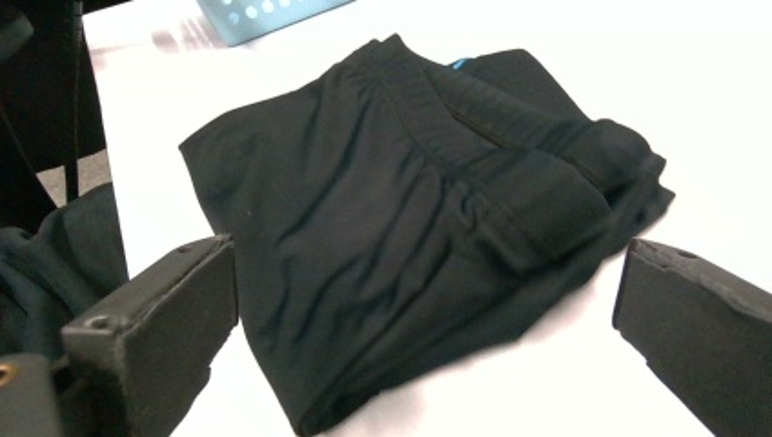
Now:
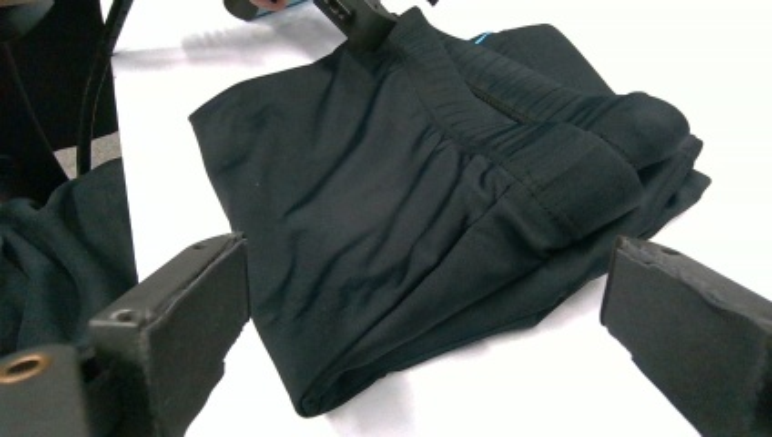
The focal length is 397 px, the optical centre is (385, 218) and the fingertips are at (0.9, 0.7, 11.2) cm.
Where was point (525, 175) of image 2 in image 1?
[502, 201]
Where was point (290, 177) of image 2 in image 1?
[281, 204]
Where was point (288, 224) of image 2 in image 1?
[280, 252]
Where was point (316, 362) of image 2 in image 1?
[313, 387]
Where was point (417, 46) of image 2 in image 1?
[399, 72]
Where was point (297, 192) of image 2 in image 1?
[288, 219]
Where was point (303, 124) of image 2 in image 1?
[291, 151]
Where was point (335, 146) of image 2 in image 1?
[324, 172]
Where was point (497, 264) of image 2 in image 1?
[481, 286]
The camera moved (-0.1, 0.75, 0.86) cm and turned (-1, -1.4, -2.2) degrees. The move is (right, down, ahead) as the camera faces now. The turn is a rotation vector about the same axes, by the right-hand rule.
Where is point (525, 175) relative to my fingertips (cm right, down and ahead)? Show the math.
Same point in image 1: (502, 201)
Lens distortion: small
Without the rotation = (502, 201) rotated by (1, 1.4, 2.2) degrees = (513, 199)
Parallax in y = 199 - 175 = 24 px
Pixels from centre = 199 - 218 = -19 px
Depth = (focal length * move down - pixels from centre * move ahead) / parallax = (397 * 0.75 - (-19) * 0.86) / 24 = (297.75 - (-16.34)) / 24 = 314.09 / 24 = 13.1 cm
Right of the camera = (x - centre x) * depth / focal length = (525 - 385) * 13.1 / 397 = 4.6 cm
Down from the camera = (y - centre y) * depth / focal length = (175 - 218) * 13.1 / 397 = -1.4 cm
From the fingertips = (right, down, depth) - fingertips = (4.6, -1.4, 13.1) - (0.9, 0.7, 11.2) = (3.7, -2.1, 1.9) cm
Between the fingers? no
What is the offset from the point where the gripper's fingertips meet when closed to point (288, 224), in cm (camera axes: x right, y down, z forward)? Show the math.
Same point in image 1: (280, 252)
Lens distortion: small
Without the rotation = (280, 252) rotated by (1, 1.4, 2.2) degrees = (289, 241)
Parallax in y = 241 - 224 = 17 px
Pixels from centre = 241 - 218 = 23 px
Depth = (focal length * move down - pixels from centre * move ahead) / parallax = (397 * 0.75 - 23 * 0.86) / 17 = (297.75 - 19.78) / 17 = 277.97 / 17 = 16.4 cm
Right of the camera = (x - centre x) * depth / focal length = (288 - 385) * 16.4 / 397 = -4.0 cm
Down from the camera = (y - centre y) * depth / focal length = (224 - 218) * 16.4 / 397 = 0.2 cm
From the fingertips = (right, down, depth) - fingertips = (-4.0, 0.2, 16.4) - (0.9, 0.7, 11.2) = (-4.9, -0.5, 5.2) cm
Between the fingers? no
